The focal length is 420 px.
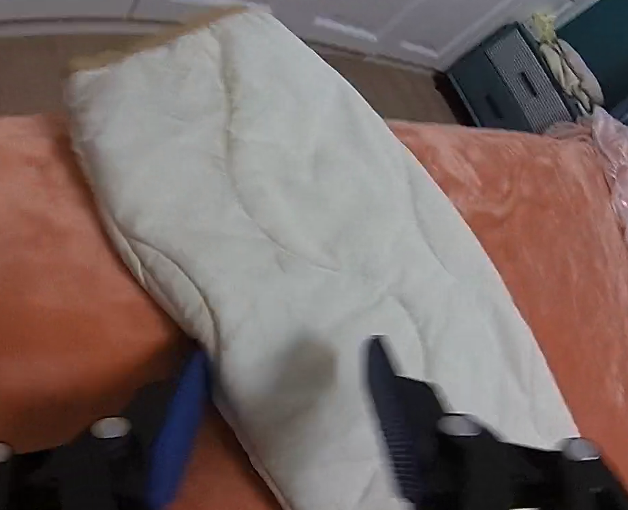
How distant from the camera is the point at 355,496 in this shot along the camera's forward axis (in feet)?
0.371

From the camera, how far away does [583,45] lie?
1.303 m

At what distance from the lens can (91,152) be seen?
0.344ft

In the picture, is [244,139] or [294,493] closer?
[294,493]

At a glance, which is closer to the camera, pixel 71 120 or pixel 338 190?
pixel 71 120

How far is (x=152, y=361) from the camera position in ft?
0.348

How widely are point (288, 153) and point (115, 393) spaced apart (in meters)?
0.093

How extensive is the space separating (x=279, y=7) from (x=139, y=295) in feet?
3.004

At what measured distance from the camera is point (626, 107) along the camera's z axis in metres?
1.119

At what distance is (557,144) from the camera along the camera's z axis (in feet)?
1.964

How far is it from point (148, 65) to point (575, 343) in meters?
0.407

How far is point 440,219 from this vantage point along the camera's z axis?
17.4cm

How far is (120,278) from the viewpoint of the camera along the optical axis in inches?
4.27

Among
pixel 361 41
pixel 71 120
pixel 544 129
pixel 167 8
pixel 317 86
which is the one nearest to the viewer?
pixel 71 120

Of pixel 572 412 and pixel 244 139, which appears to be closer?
pixel 244 139

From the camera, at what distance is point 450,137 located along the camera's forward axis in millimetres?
292

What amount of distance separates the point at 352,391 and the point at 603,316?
50.6cm

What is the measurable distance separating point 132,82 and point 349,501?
14.6 centimetres

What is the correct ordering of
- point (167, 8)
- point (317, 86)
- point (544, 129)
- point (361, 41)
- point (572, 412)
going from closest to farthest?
point (317, 86) < point (572, 412) < point (167, 8) < point (361, 41) < point (544, 129)

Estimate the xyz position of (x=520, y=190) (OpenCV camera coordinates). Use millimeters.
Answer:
(187, -56, 344)

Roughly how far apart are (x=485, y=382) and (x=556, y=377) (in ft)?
0.599

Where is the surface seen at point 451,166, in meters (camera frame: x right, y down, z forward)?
(0.093, -0.058, 0.265)

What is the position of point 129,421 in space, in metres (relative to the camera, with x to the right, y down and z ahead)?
(-0.036, 0.034, 0.073)
